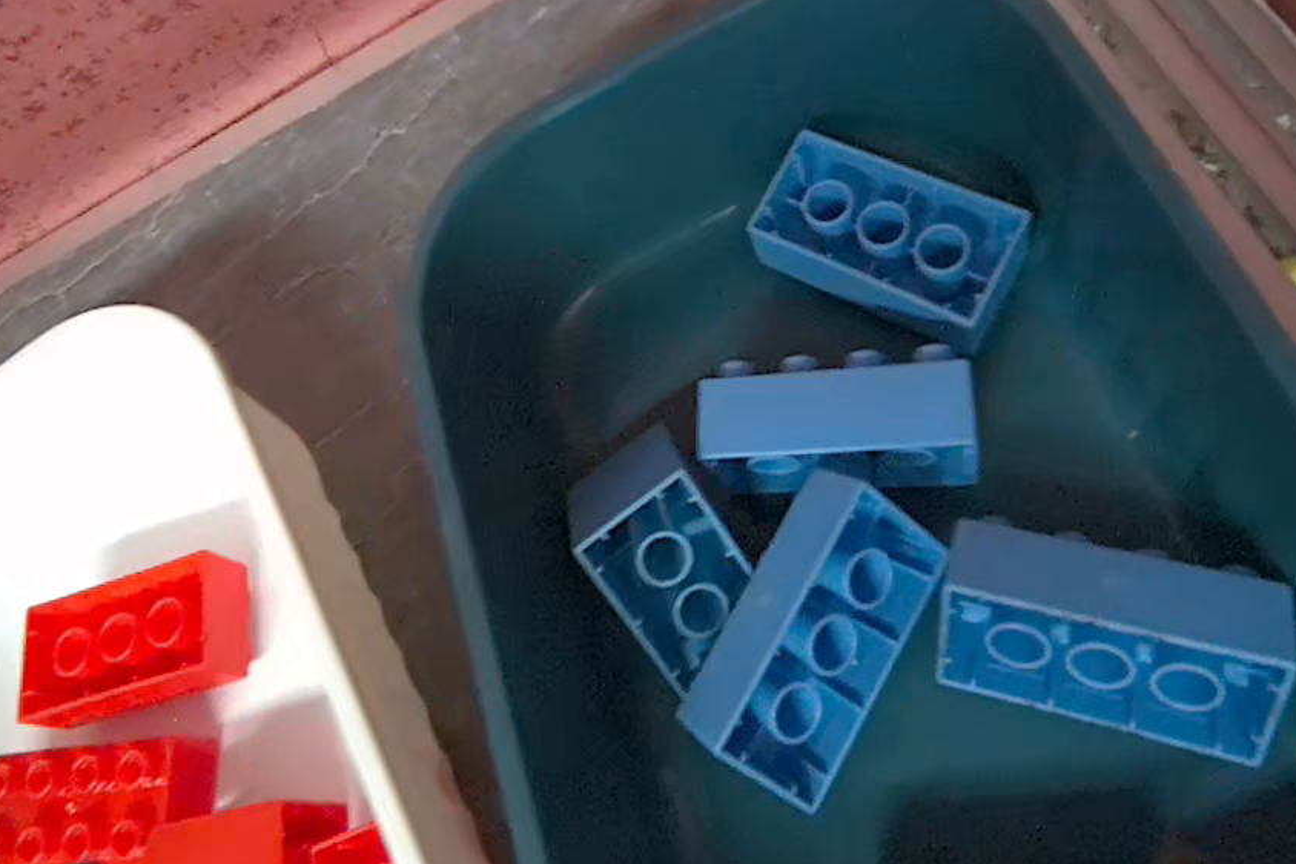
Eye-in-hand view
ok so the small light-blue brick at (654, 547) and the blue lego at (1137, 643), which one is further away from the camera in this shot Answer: Of the two, the small light-blue brick at (654, 547) and the blue lego at (1137, 643), the farther is the small light-blue brick.
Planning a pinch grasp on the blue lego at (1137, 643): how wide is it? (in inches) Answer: To grasp the blue lego at (1137, 643), the gripper must open about 1.4 in.
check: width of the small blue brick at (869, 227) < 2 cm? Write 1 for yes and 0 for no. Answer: 0
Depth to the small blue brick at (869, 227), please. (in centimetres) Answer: From where the picture was taken, the small blue brick at (869, 227) is about 27.2 cm away.
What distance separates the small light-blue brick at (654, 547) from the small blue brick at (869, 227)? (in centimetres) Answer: The estimated distance from the small blue brick at (869, 227) to the small light-blue brick at (654, 547) is 9.6 cm.
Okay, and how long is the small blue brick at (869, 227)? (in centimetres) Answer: The object referred to as the small blue brick at (869, 227) is roughly 6.7 cm long.
